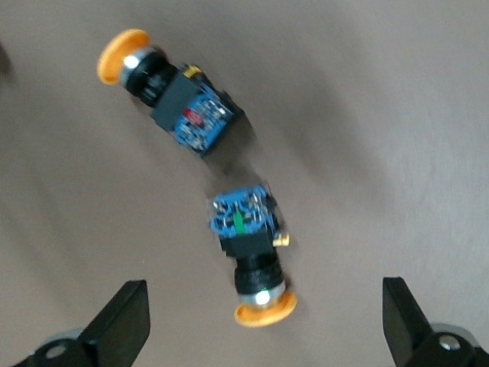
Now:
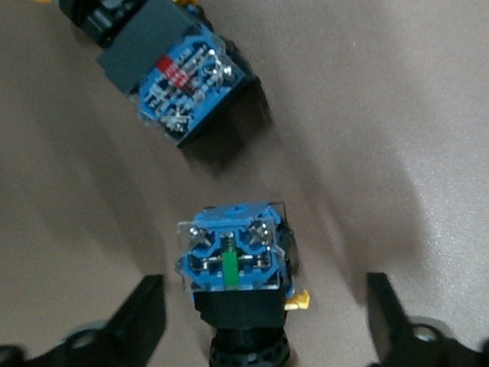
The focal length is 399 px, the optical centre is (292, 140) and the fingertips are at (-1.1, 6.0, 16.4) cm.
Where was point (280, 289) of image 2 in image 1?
[268, 232]
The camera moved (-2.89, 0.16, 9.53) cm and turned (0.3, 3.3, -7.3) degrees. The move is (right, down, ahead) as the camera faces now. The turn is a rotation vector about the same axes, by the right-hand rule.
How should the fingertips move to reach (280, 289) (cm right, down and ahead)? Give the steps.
Same point in image 1: (268, 232)
Lens distortion: small
With the camera's turn undone = (268, 232) rotated by (-0.3, -3.3, 7.3) degrees = (233, 229)
Disparity in y = 229 − 289 = -60 px
Pixels from centre = 229 − 140 = 89 px
Depth = (focal length × move down − pixels from centre × move ahead) / disparity = (399 × 0.16 − 89 × 9.53) / (-60) = (63.84 − 848.17) / (-60) = -784.33 / (-60) = 13.1 cm
Right of the camera = (x − centre x) × depth / focal length = (280 − 292) × 13.1 / 399 = -0.4 cm
Down from the camera = (y − centre y) × depth / focal length = (289 − 140) × 13.1 / 399 = 4.9 cm
Offset = (right, down, depth) − fingertips = (-0.4, 4.9, 13.1) − (-1.1, 6.0, 16.4) = (0.7, -1.1, -3.3) cm
Between the fingers? maybe
